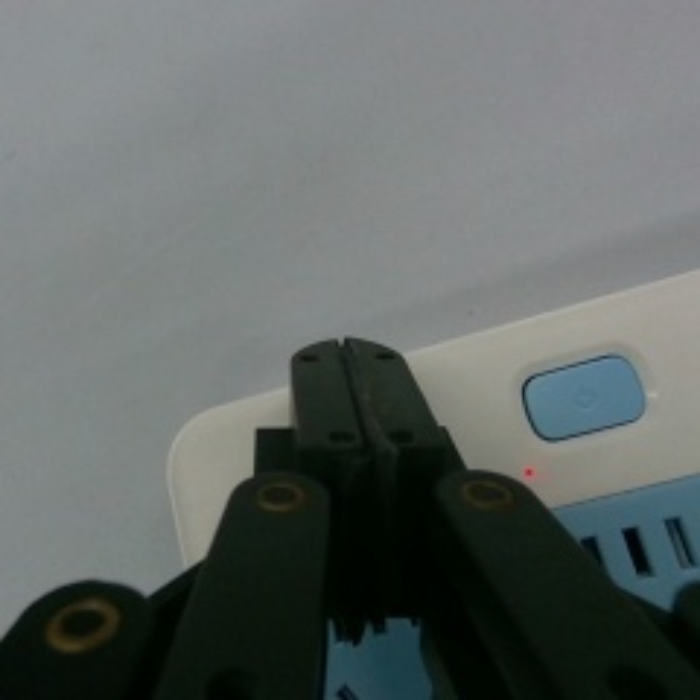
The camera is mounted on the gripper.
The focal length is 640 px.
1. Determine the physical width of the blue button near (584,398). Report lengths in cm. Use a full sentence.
For the blue button near (584,398), the width is 1.1 cm.
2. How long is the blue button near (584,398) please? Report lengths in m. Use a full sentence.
In real life, the blue button near (584,398) is about 0.018 m long.
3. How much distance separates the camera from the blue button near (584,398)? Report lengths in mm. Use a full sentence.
The depth of the blue button near (584,398) is 104 mm.
